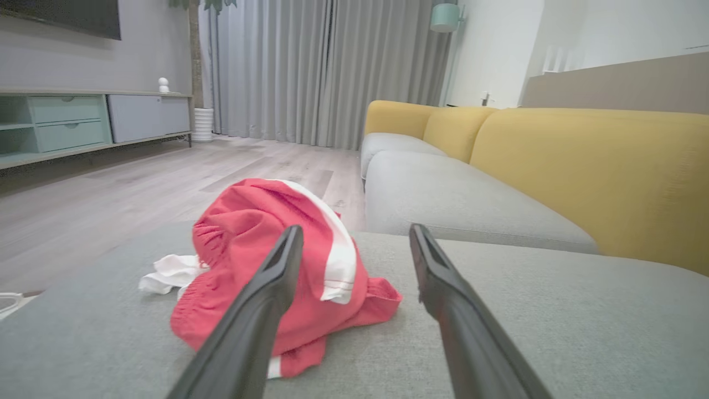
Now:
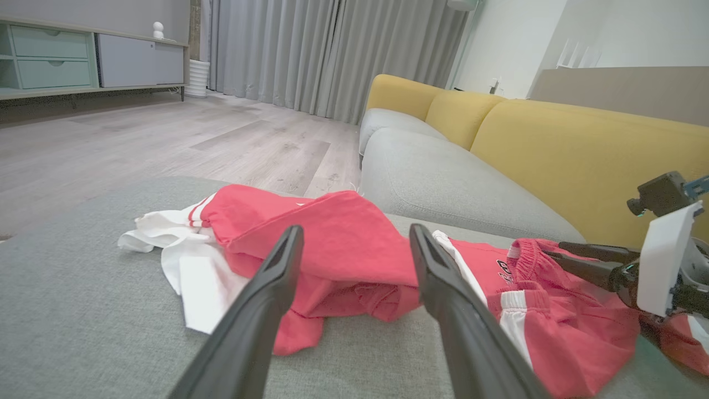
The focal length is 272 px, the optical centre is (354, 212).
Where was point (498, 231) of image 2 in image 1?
[500, 240]
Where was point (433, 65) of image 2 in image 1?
[424, 86]
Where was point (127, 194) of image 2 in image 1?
[144, 242]
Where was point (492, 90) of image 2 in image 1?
[483, 102]
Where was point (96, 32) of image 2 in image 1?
[107, 93]
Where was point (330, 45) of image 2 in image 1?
[324, 79]
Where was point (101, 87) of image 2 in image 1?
[114, 143]
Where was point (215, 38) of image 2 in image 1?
[216, 86]
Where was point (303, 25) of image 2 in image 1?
[297, 65]
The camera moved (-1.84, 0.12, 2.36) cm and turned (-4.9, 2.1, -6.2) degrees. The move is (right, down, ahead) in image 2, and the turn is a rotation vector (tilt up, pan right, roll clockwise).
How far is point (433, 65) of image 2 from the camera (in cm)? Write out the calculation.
Same point in image 1: (424, 86)
Lens distortion: small
With the camera's turn undone = (424, 86) rotated by (4.9, -2.1, 6.2) degrees = (431, 66)
Disparity in x = 431 - 433 = -2 px, too small to triangulate
Estimated depth ≈ 327.6 cm
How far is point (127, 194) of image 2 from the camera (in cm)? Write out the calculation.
Same point in image 1: (144, 242)
Lens distortion: small
With the camera's turn undone = (144, 242) rotated by (4.9, -2.1, 6.2) degrees = (127, 195)
Disparity in y = 195 - 194 = 1 px, too small to triangulate
Estimated depth ≈ 35.2 cm
